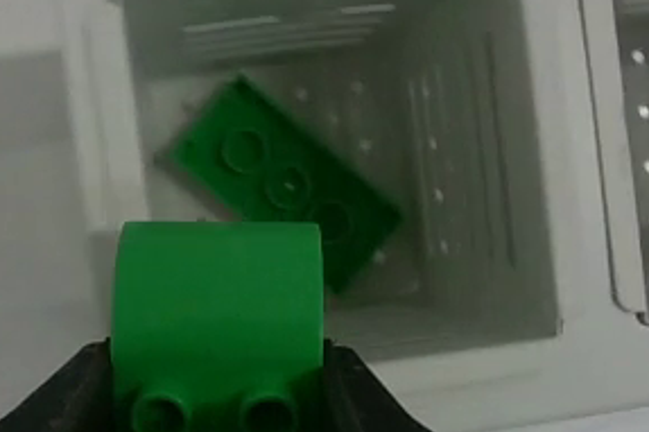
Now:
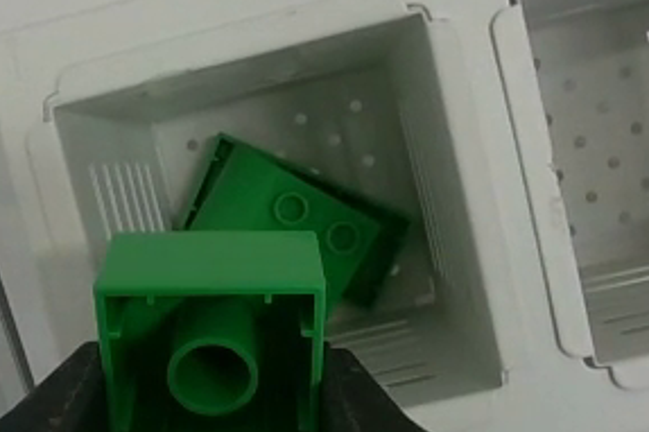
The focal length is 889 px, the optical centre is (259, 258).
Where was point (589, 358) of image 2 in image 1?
[641, 314]
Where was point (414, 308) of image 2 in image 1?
[400, 296]
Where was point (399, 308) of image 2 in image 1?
[382, 296]
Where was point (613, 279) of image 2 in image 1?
hidden
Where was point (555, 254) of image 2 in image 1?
[618, 204]
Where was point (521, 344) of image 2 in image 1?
[578, 293]
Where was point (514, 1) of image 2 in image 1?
out of view
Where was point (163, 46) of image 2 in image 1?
out of view
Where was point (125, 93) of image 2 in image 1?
out of view
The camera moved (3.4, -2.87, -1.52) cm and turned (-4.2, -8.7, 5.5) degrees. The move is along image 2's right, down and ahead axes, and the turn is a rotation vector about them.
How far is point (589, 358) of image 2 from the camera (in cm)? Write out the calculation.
Match in image 1: (641, 314)
Lens distortion: small
Corrected for the turn = (641, 314) rotated by (4.2, 8.7, -5.5) degrees = (814, 204)
Disparity in x = 814 - 589 = 225 px
Pixels from centre = 814 - 259 = 555 px
Depth = (focal length * move right - pixels from centre * move ahead) / disparity = (889 * 3.4 - 555 * (-1.52)) / 225 = (3022.6 - (-843.6)) / 225 = 3866.2 / 225 = 17.2 cm
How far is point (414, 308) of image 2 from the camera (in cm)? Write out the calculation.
Match in image 1: (400, 296)
Lens distortion: small
Corrected for the turn = (400, 296) rotated by (4.2, 8.7, -5.5) degrees = (543, 210)
Disparity in x = 543 - 414 = 129 px
Pixels from centre = 543 - 259 = 284 px
Depth = (focal length * move right - pixels from centre * move ahead) / disparity = (889 * 3.4 - 284 * (-1.52)) / 129 = (3022.6 - (-431.68)) / 129 = 3454.28 / 129 = 26.8 cm
